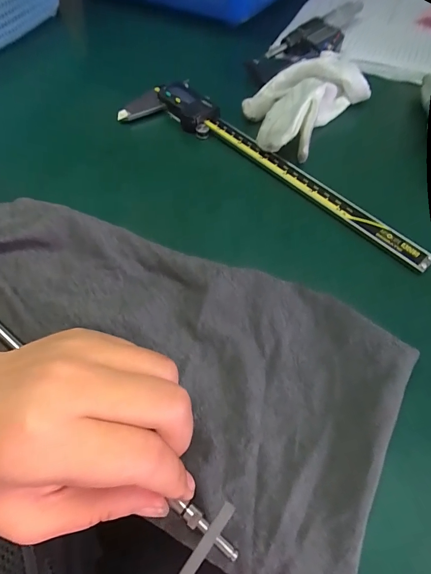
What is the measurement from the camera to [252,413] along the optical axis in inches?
6.55

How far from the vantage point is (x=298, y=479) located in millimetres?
151

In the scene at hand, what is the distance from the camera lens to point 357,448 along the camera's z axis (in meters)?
0.15

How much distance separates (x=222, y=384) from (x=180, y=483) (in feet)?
0.17

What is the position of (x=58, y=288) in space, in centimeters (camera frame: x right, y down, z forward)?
(-9.9, 0.1, 21.0)

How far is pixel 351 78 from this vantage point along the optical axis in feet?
0.92

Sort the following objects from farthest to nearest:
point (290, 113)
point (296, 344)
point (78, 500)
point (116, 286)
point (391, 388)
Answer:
point (290, 113)
point (116, 286)
point (296, 344)
point (391, 388)
point (78, 500)

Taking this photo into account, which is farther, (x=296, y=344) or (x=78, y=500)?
(x=296, y=344)

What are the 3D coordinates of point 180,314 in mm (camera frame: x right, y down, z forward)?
(-21, 16, 196)

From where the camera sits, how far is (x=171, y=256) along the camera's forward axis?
209mm

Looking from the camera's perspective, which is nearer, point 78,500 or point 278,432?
point 78,500

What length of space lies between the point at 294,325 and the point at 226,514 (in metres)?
0.10

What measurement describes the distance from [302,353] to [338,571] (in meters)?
0.09

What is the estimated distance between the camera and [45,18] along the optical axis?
401 mm

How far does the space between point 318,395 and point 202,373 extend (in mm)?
62

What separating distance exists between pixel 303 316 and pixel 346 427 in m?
0.06

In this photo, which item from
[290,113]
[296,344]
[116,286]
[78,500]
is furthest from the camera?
[290,113]

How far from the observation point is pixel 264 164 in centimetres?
26.0

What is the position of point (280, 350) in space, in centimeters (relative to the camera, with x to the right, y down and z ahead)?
(3.6, 3.5, 18.4)

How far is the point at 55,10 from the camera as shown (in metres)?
0.40

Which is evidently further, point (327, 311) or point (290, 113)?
point (290, 113)

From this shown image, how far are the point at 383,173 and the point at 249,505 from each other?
1.204 feet

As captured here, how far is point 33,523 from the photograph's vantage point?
0.13 metres
